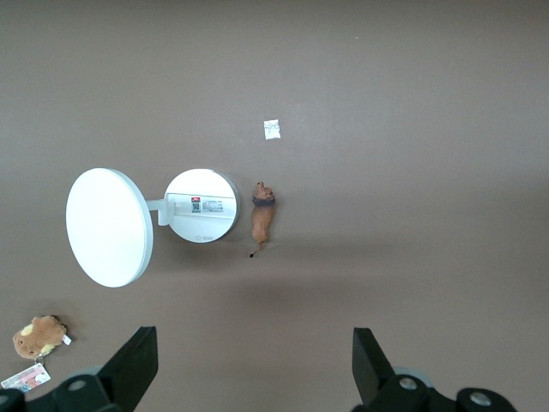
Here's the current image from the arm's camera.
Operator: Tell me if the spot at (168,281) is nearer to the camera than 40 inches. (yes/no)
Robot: yes
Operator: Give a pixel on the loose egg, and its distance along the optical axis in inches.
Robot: There isn't a loose egg in this view.
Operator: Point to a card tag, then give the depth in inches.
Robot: (27,378), 24 inches
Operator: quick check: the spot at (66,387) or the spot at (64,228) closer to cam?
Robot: The spot at (66,387), I think.
